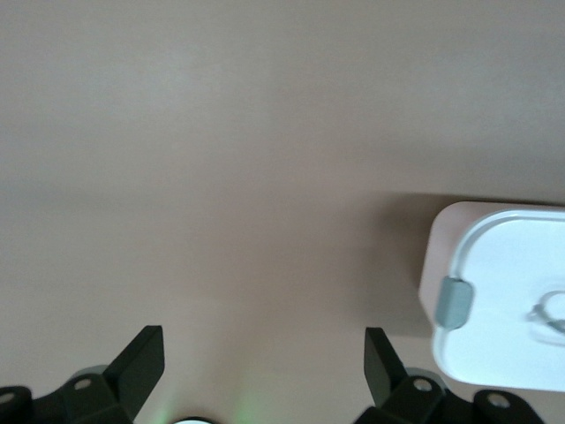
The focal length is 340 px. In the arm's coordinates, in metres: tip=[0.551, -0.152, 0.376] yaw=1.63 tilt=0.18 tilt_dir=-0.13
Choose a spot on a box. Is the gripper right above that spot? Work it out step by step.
Box: pixel (503, 291)
Where the gripper would land: (286, 192)
Error right in the image ≈ 0.259 m
Error up in the image ≈ -0.093 m
Image right, in the arm's axes = (cos(yaw), sin(yaw)) = (cos(1.63), sin(1.63)) = (-0.059, 0.998)
Image up, in the arm's axes = (-sin(yaw), cos(yaw)) = (-0.998, -0.059)
Move = error right * image right + error up * image up = 0.259 * (-0.059, 0.998) + (-0.093) * (-0.998, -0.059) = (0.078, 0.264) m
Target = tip + move = (0.551, -0.152) + (0.078, 0.264) = (0.629, 0.112) m
Length of the move = sqrt(0.078^2 + 0.264^2) = 0.275 m
Lined up (within 0.02 m)? 0.275 >= 0.02, so no
